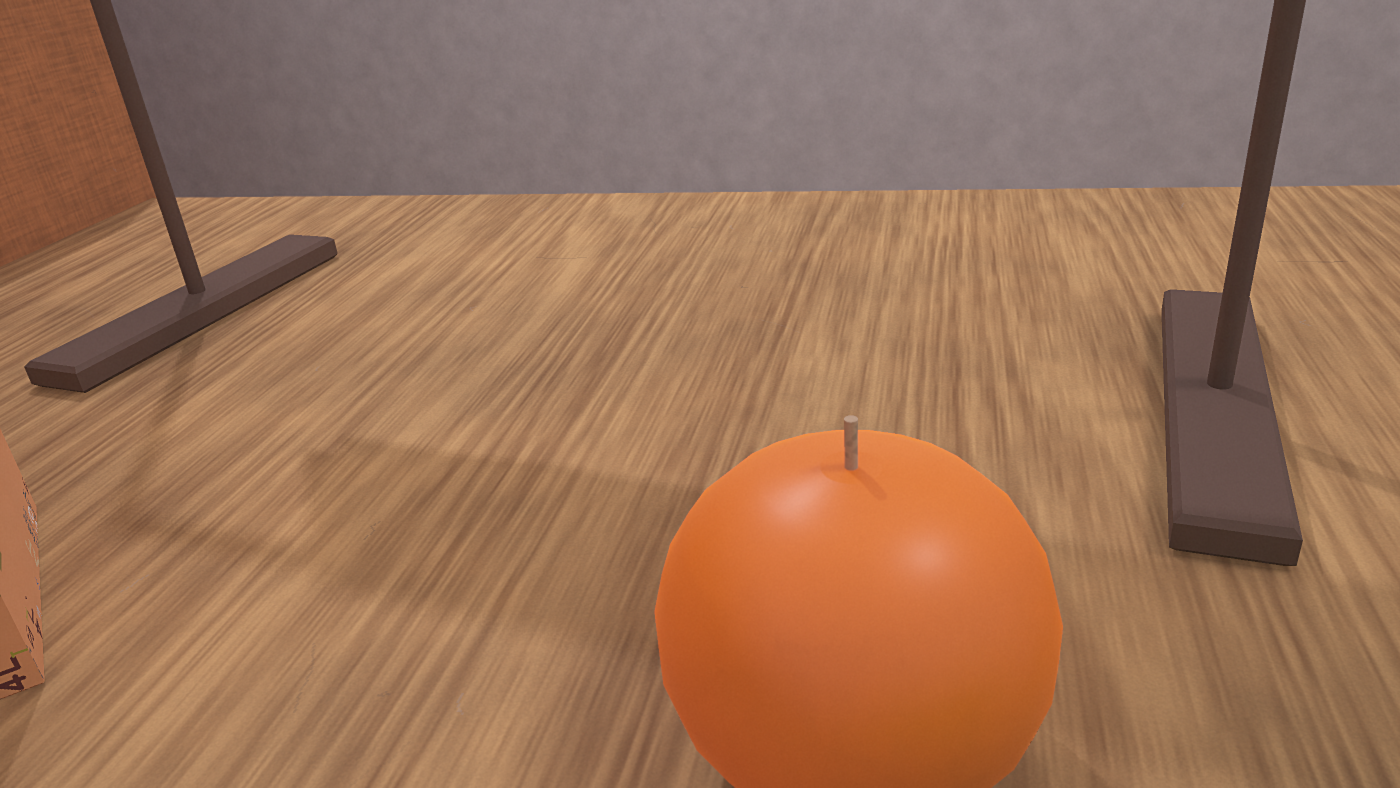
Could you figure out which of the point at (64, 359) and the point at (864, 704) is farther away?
I'd go with the point at (64, 359).
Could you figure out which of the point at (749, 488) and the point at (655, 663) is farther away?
I'd go with the point at (655, 663).
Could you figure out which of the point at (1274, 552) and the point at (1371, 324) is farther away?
I'd go with the point at (1371, 324).
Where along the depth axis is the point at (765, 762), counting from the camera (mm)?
About 175 mm.
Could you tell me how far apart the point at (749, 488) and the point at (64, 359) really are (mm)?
Approximately 355 mm.
